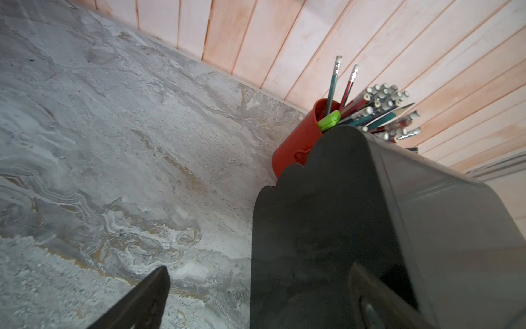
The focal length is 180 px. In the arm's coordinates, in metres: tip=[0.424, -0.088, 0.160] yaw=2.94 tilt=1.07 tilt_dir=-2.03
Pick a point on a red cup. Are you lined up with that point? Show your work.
Red cup: at (293, 151)
Where the gripper would land if lowered straight down: (205, 280)
Gap right in the picture ≈ 0.090 m
Gap up in the picture ≈ 0.149 m
Picture right, in the arm's axes = (cos(yaw), sin(yaw)) = (cos(2.94), sin(2.94)) = (-0.980, 0.200)
Picture up, in the arm's axes = (-sin(yaw), cos(yaw)) = (-0.200, -0.980)
Move = gap right * picture right + gap up * picture up = 0.090 * (-0.980, 0.200) + 0.149 * (-0.200, -0.980) = (-0.118, -0.128) m
New position = tip + move = (0.424, -0.088) + (-0.118, -0.128) = (0.306, -0.216) m
Length of the move = sqrt((-0.118)^2 + (-0.128)^2) = 0.174 m
Lined up (within 0.02 m)? 0.174 >= 0.02, so no
